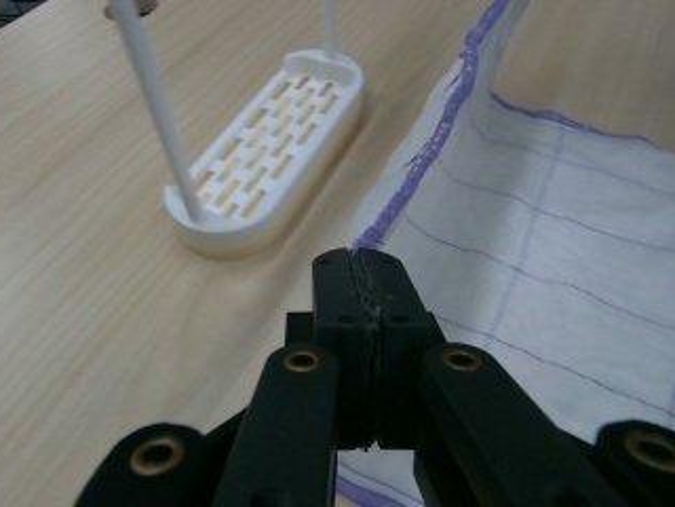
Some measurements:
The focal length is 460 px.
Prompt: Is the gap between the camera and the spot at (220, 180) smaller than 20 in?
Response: yes

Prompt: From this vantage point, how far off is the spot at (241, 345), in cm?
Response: about 21.5 cm

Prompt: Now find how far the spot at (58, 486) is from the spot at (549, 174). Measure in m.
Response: about 0.298 m

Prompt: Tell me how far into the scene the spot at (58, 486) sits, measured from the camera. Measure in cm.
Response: about 17.7 cm

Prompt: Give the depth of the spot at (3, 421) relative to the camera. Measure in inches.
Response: about 7.5 in

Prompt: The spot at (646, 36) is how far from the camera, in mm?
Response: about 362 mm

